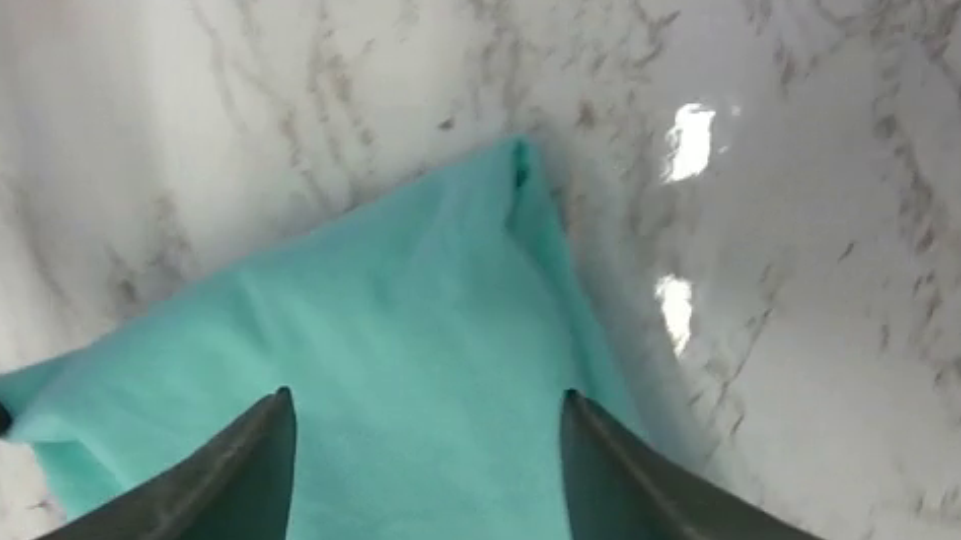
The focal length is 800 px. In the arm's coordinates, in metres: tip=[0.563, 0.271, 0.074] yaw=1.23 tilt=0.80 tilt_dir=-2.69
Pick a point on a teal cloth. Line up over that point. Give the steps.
Teal cloth: at (428, 329)
Spot straight below the gripper: (521, 352)
Error right in the picture ≈ -0.022 m
Error up in the picture ≈ 0.002 m
Picture right, in the arm's axes = (cos(yaw), sin(yaw)) = (cos(1.23), sin(1.23)) = (0.334, 0.942)
Picture up, in the arm's axes = (-sin(yaw), cos(yaw)) = (-0.942, 0.334)
Move = error right · picture right + error up · picture up = -0.022 · (0.334, 0.942) + 0.002 · (-0.942, 0.334) = (-0.009, -0.020) m
Goal = tip + move = (0.563, 0.271) + (-0.009, -0.020) = (0.554, 0.251) m
Length of the move = √((-0.009)² + (-0.020)²) = 0.022 m
Lined up already (within 0.02 m)? 0.022 ≥ 0.02, so no
